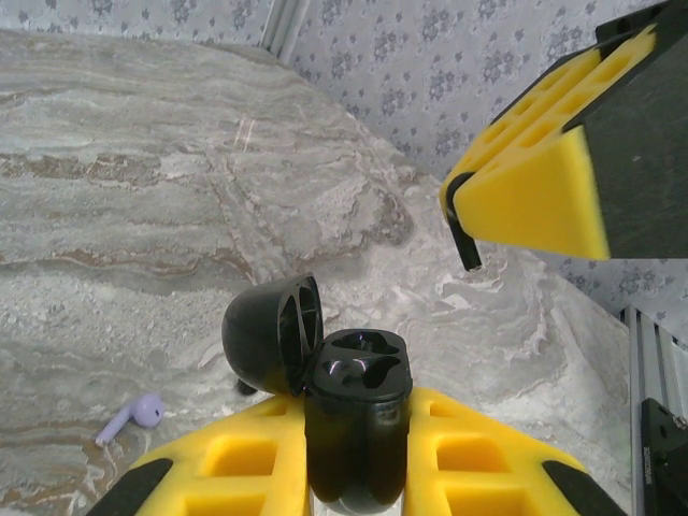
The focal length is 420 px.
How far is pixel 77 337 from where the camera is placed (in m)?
0.232

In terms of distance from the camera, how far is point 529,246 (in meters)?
0.115

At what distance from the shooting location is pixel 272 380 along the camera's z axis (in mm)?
79

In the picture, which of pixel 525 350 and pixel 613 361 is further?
pixel 613 361

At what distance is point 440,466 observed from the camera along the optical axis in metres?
0.065

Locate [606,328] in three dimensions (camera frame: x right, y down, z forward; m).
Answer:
(0.328, 0.089, 0.532)

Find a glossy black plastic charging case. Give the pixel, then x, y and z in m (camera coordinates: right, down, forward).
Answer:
[360,377], at (0.002, 0.023, 0.083)

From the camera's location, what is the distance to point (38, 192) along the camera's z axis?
0.289 metres

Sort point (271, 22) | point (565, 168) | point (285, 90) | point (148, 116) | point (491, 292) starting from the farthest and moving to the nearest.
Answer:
point (271, 22) → point (285, 90) → point (491, 292) → point (148, 116) → point (565, 168)

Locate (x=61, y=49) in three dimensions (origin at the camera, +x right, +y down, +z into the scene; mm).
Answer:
(-296, -215, 430)

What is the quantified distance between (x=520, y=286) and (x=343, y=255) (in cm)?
24.3

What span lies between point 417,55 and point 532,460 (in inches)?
27.39

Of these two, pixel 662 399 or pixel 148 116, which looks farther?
pixel 662 399

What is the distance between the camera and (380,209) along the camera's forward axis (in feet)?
1.602

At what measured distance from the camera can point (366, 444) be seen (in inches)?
2.78

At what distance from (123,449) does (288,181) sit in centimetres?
30.0

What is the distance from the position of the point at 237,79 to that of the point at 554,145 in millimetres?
557

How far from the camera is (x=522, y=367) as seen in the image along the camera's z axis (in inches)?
15.54
